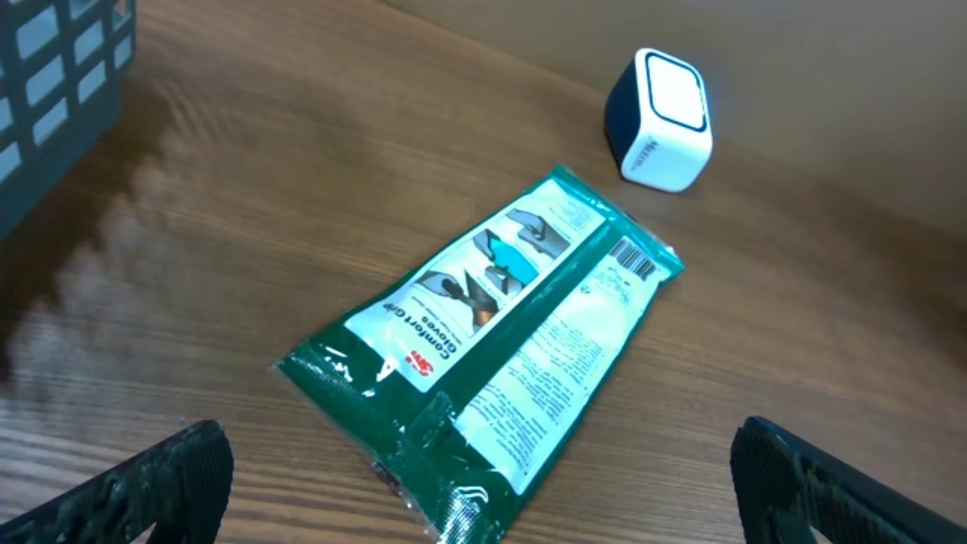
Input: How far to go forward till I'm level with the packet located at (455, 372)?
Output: Roughly 14.6 centimetres
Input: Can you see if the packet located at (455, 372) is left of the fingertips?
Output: Yes
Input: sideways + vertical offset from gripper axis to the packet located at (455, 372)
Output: Left 1.5 centimetres and down 9.4 centimetres
